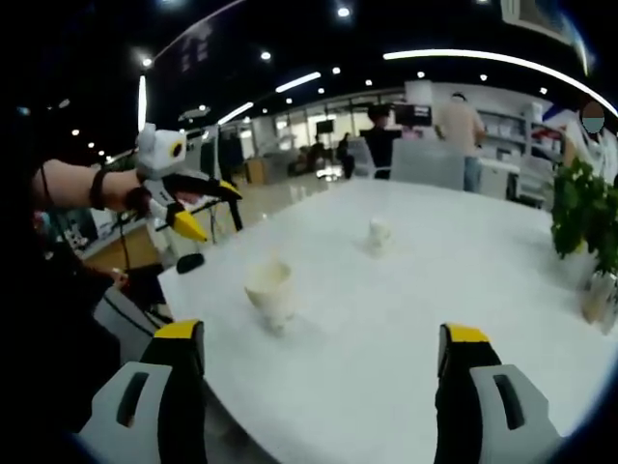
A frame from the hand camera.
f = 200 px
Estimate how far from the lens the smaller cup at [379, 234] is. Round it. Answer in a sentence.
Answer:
The picture puts the smaller cup at [379, 234] at a depth of 0.45 m.
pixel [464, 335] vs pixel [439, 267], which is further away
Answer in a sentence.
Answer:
Of pixel [464, 335] and pixel [439, 267], the one sitting further away is pixel [439, 267].
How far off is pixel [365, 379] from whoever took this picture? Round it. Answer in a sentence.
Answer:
The picture puts pixel [365, 379] at a depth of 0.22 m.
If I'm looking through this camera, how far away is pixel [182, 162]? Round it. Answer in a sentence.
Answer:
The distance from the camera to pixel [182, 162] comes out to 0.26 m.
